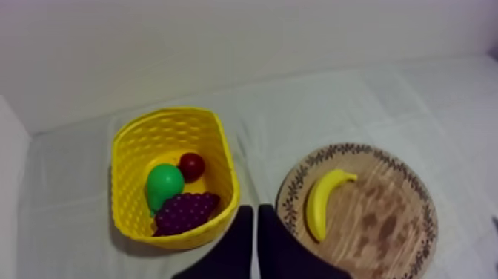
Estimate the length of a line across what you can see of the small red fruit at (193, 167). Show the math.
True span ≈ 5.3 cm
Edge pixels: (186, 153), (198, 178)
Span in the image = √((198 - 186)² + (178 - 153)²) = 28 px
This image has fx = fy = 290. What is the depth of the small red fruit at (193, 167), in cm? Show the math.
Distance = focal length × true span / span in the image = 290 × 5.3 / 28 = 54.9 cm
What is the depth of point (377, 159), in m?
0.548
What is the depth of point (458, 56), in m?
0.801
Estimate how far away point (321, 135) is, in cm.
60.6
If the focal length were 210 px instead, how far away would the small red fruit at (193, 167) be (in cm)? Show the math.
Distance = focal length × true span / span in the image = 210 × 5.3 / 28 = 39.8 cm
